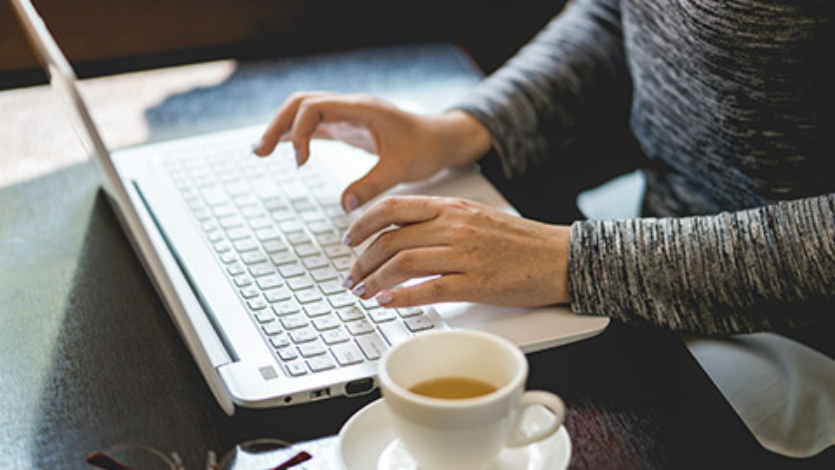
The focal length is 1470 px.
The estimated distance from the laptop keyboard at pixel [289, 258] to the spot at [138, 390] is 18.3 cm.
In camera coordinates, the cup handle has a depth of 92.1 cm.
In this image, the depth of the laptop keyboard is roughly 114.8 cm.
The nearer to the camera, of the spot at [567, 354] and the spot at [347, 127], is the spot at [567, 354].
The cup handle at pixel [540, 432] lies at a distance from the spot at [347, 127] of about 45.2 cm.
